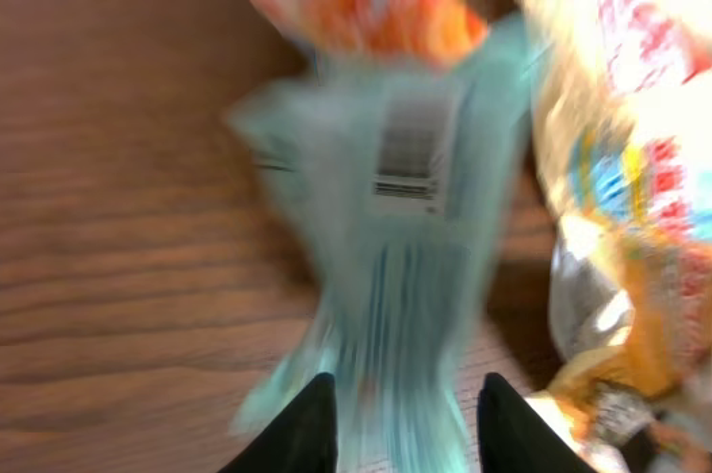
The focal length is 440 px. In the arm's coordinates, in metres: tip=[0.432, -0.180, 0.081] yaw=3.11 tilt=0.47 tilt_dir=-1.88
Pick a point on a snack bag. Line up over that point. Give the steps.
Snack bag: pixel (663, 100)
Going straight down, the gripper lands at: (378, 337)
Offset right in the picture ~ 0.069 m
Offset up in the picture ~ 0.070 m
Picture right, in the arm's axes = (cos(yaw), sin(yaw)) = (cos(3.11), sin(3.11)) = (-1.000, 0.032)
Picture up, in the arm's axes = (-sin(yaw), cos(yaw)) = (-0.032, -1.000)
Move = offset right * picture right + offset up * picture up = 0.069 * (-1.000, 0.032) + 0.070 * (-0.032, -1.000) = (-0.071, -0.068) m
New position = tip + move = (0.432, -0.180) + (-0.071, -0.068) = (0.361, -0.248) m
Distance to move = sqrt((-0.071)**2 + (-0.068)**2) = 0.098 m
Lined up before the move (within 0.02 m)? 0.098 >= 0.02, so no
